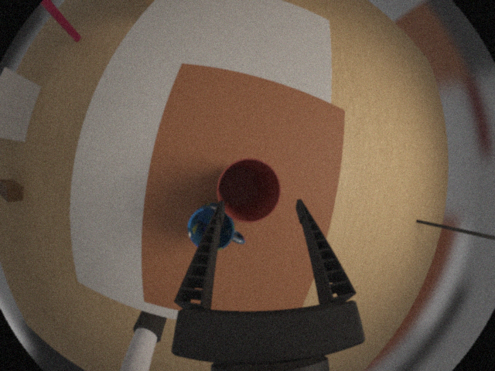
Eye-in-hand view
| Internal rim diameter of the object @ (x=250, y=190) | 8.2 centimetres |
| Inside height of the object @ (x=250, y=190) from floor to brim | 12.8 centimetres |
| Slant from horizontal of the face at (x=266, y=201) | 90° |
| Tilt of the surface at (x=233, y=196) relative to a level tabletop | 0° |
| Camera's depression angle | 80° |
